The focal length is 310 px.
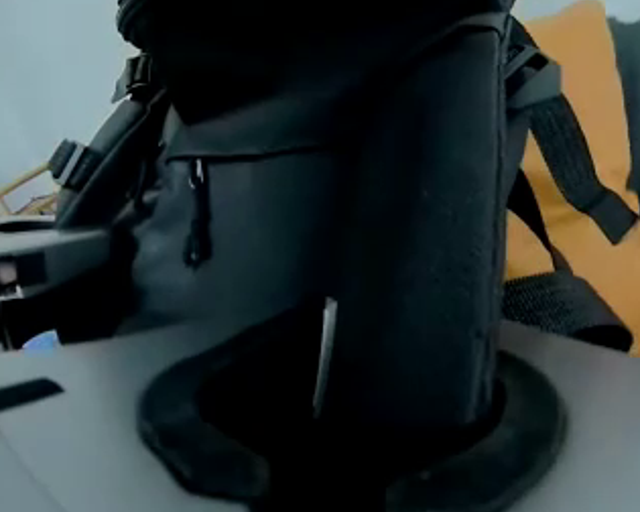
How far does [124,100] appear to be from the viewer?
0.682ft

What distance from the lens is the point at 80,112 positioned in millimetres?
770

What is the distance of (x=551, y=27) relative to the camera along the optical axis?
0.672 ft

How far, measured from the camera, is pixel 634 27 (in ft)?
0.609

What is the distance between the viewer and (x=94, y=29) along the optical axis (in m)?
0.536

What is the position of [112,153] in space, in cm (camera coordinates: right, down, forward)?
(-14.9, -6.3, 19.1)

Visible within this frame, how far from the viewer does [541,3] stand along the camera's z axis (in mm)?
234

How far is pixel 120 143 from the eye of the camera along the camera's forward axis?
19.4 cm

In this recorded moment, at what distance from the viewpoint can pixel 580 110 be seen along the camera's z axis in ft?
0.667

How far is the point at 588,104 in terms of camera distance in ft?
0.656

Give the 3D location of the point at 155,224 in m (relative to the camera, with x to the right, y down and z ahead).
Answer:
(-0.108, -0.016, 0.194)
